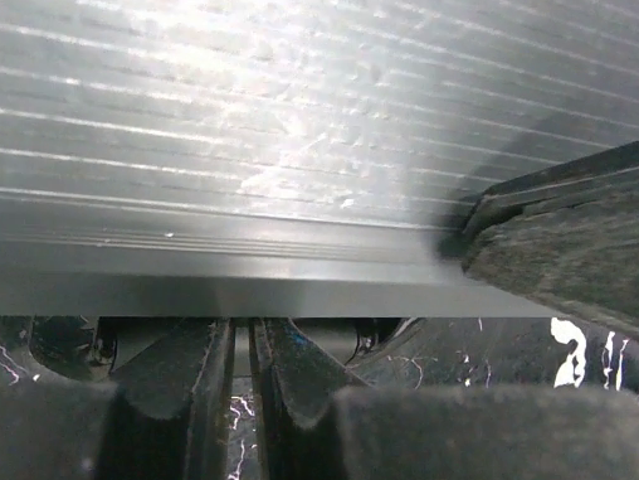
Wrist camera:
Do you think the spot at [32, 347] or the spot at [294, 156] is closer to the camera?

The spot at [294, 156]

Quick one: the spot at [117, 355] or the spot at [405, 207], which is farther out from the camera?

The spot at [117, 355]

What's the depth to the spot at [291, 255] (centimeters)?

About 8.8 cm

